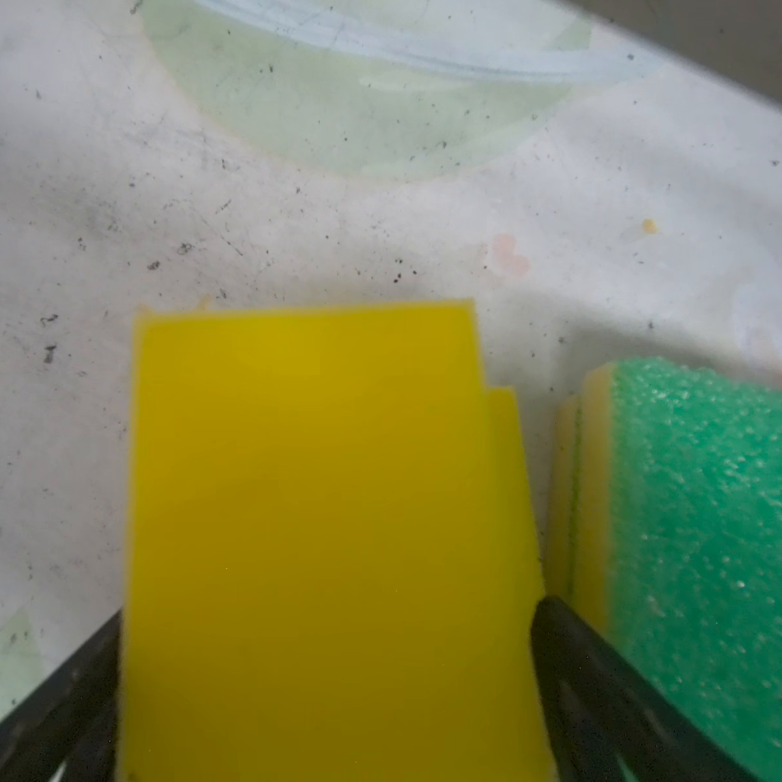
Is the yellow sponge at column 259, row 650 on the left or right of the gripper as seen in the photo? -> left
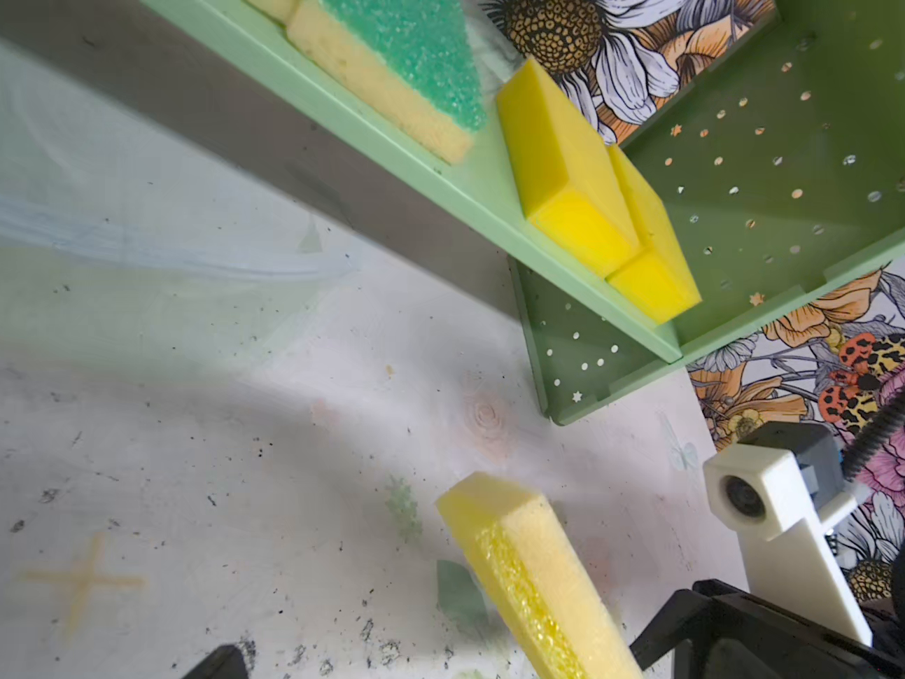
Is the yellow sponge at column 574, row 205 on the left or right of the gripper as seen in the photo? -> right
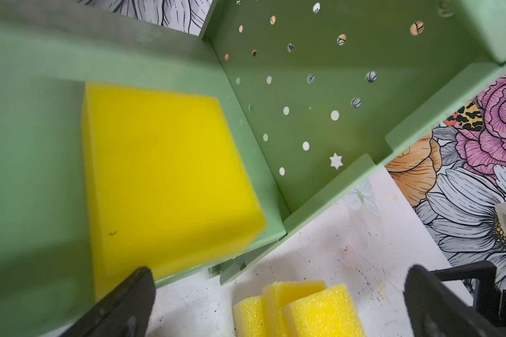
Is the yellow sponge at column 325, row 324 on the left or right of the gripper as seen in the photo? -> right
